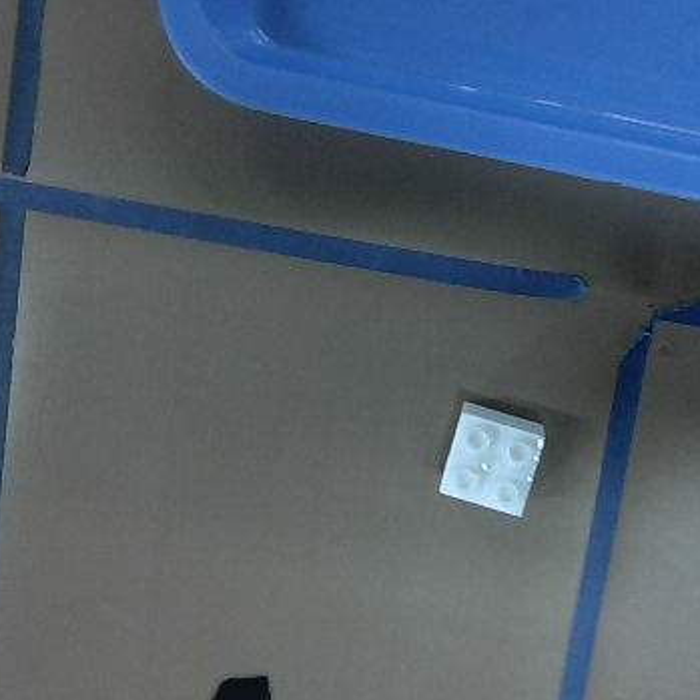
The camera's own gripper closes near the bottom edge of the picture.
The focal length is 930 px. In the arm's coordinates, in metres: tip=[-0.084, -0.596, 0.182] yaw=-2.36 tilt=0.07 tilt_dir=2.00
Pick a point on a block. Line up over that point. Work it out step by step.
Block: pixel (494, 462)
Where the gripper would land: (532, 428)
Offset right in the image ~ -0.013 m
Offset up in the image ~ -0.012 m
Image right, in the arm's axes = (cos(yaw), sin(yaw)) = (cos(-2.36), sin(-2.36)) = (-0.710, -0.704)
Image up, in the arm's axes = (-sin(yaw), cos(yaw)) = (0.704, -0.710)
Move = offset right * image right + offset up * image up = -0.013 * (-0.710, -0.704) + (-0.012) * (0.704, -0.710) = (0.001, 0.018) m
Goal = tip + move = (-0.084, -0.596) + (0.001, 0.018) = (-0.083, -0.578) m
Length of the move = sqrt(0.001**2 + 0.018**2) = 0.018 m
Lined up before the move (within 0.02 m)? 0.018 < 0.02, so yes
